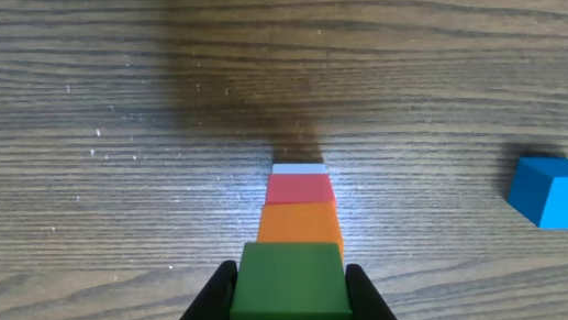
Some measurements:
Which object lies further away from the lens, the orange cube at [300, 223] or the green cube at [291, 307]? The orange cube
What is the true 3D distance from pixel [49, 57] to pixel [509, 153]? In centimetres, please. Approx. 22.2 centimetres
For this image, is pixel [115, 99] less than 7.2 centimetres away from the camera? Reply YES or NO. NO
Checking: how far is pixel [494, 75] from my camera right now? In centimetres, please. Approx. 16.5 centimetres
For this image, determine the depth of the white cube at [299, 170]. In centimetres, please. Approx. 16.3 centimetres
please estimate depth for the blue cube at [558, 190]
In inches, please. Approx. 6.1 inches
